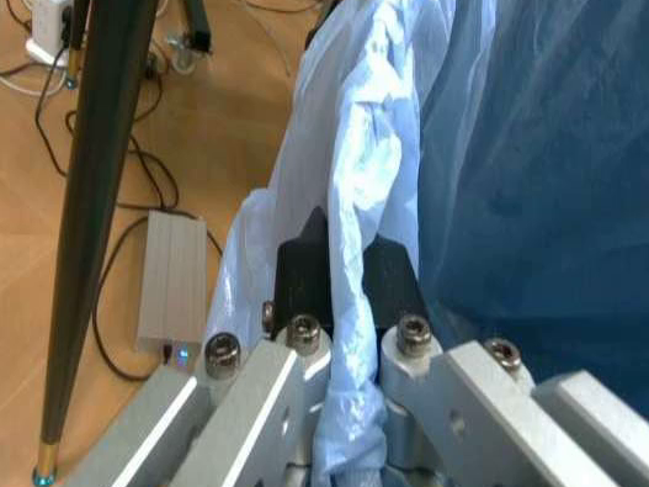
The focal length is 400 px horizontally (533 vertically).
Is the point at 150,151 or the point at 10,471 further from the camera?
the point at 150,151

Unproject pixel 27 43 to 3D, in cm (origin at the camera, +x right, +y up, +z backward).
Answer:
(-78.2, 39.4, -98.8)

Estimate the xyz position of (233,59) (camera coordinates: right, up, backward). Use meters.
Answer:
(-0.334, 0.504, -1.427)

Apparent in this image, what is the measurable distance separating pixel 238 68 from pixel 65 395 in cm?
110.9

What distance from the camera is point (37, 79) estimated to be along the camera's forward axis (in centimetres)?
96.8

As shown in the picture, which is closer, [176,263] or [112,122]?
[112,122]

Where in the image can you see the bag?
(361, 178)

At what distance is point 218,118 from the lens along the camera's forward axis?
1226 millimetres

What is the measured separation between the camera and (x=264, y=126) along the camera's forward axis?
1313mm

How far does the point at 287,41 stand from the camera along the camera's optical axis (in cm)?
168.7

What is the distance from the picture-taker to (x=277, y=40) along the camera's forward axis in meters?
1.65

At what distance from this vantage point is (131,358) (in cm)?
74.5

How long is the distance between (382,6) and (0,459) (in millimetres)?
756

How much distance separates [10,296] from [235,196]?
0.54m

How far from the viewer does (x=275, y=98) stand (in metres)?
1.43

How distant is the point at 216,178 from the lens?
108.7 centimetres

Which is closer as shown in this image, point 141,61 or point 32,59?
point 141,61

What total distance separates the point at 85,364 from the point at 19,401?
0.10m
